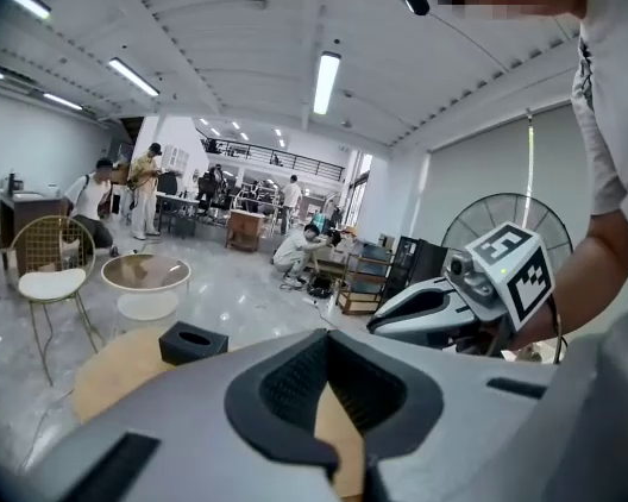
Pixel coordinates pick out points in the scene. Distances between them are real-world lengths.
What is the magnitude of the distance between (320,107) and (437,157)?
1948 mm

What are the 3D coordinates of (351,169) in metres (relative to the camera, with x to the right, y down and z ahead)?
(1.030, -2.273, 4.590)

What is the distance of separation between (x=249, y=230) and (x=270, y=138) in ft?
10.653

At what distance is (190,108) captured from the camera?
9.180ft

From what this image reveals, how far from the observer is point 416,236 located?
8.268 ft

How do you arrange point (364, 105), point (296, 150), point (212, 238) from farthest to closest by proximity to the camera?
point (296, 150) > point (212, 238) > point (364, 105)

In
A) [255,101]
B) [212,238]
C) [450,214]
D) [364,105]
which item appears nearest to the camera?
[450,214]

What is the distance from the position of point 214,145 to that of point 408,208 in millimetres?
5820

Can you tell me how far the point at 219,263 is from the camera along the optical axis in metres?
2.593

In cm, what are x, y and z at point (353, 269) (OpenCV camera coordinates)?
(51.5, 24.3, 227.1)

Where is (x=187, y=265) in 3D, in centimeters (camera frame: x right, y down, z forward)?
(-96.8, 12.2, 121.7)

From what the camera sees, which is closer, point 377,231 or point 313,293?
point 313,293

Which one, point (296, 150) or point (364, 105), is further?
point (296, 150)

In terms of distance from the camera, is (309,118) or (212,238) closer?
(309,118)

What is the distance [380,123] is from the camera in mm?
2568

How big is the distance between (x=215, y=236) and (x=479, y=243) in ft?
14.034

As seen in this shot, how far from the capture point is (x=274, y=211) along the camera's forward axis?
13.823 ft

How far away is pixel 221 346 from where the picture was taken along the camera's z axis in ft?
1.710

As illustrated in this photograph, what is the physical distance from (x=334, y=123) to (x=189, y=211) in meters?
3.677

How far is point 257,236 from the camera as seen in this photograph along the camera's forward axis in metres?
3.538

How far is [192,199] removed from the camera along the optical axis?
3419 millimetres

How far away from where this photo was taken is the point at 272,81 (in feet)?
6.690

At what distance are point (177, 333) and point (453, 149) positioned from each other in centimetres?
326.2
